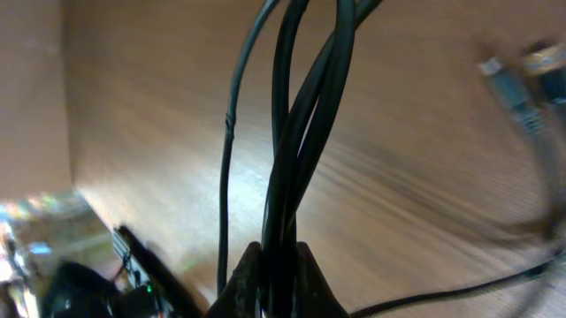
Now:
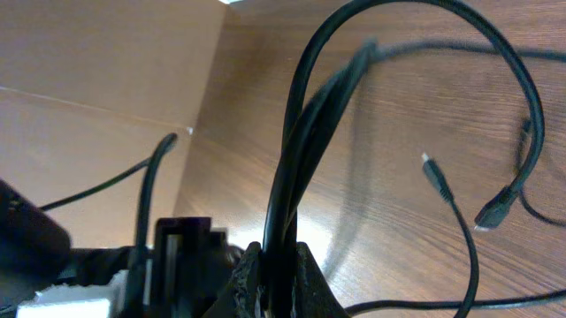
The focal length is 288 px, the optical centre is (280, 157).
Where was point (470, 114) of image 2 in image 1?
out of view
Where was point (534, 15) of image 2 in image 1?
out of view
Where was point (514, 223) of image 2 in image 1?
[383, 119]
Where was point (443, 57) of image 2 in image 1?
out of view
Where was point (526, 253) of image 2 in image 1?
[396, 157]
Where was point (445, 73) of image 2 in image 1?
out of view
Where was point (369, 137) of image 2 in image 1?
[222, 21]
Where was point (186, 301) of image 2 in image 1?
moved
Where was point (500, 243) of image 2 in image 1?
[368, 148]
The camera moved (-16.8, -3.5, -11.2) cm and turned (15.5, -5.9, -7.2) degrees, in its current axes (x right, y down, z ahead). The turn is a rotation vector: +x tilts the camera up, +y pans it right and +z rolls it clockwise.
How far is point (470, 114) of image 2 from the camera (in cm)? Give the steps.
Match in image 1: out of view, so can't triangulate
Depth by eye ≈ 38.1 cm
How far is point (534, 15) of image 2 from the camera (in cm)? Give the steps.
Match in image 1: out of view, so can't triangulate
Depth by eye ≈ 34.7 cm
